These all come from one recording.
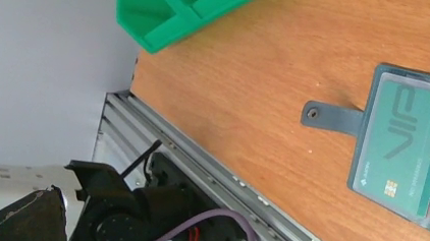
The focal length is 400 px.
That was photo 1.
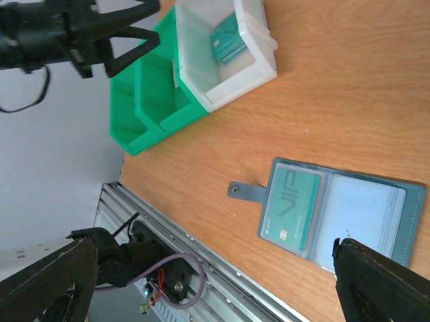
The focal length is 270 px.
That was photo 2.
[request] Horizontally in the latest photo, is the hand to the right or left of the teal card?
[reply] left
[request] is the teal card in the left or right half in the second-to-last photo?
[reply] right
